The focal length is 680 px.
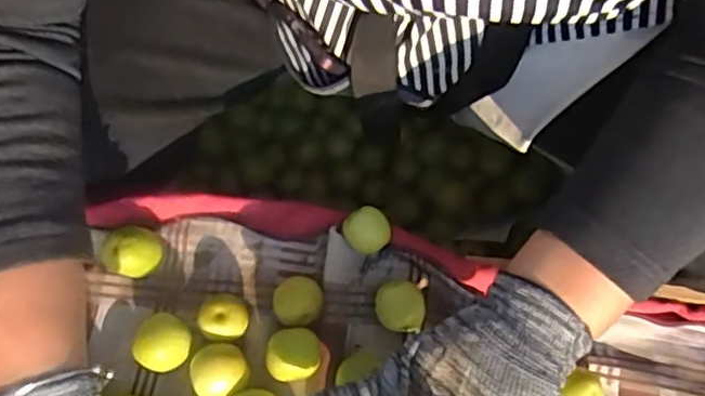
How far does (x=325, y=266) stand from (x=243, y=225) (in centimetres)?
6.6

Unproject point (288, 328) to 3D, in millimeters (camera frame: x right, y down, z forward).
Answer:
(-39, 80, 413)

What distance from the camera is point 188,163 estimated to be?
2.058ft

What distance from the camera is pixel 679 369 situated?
1.392ft

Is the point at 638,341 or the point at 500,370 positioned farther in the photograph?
the point at 638,341

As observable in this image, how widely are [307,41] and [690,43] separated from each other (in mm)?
256

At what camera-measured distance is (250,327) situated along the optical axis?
0.432 m

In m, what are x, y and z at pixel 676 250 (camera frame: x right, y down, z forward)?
(0.164, 0.027, 0.343)

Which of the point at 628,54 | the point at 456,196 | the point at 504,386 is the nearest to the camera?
the point at 504,386

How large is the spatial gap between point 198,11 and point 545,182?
339 mm

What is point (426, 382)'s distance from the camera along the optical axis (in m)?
0.346

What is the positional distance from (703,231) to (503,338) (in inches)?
4.52

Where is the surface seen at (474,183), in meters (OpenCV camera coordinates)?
(0.114, -0.014, 0.630)

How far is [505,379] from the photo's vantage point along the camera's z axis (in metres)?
0.331

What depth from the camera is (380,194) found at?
65.0cm

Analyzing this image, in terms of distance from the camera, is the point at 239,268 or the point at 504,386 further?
the point at 239,268

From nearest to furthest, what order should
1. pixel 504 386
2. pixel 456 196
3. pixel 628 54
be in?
pixel 504 386, pixel 628 54, pixel 456 196

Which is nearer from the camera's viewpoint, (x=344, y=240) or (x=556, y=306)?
(x=556, y=306)

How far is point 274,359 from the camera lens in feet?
1.328

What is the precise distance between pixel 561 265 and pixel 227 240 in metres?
0.220

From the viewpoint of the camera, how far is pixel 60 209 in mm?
318

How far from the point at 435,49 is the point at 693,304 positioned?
23.7 centimetres

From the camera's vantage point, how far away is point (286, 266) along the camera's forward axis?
1.477 feet
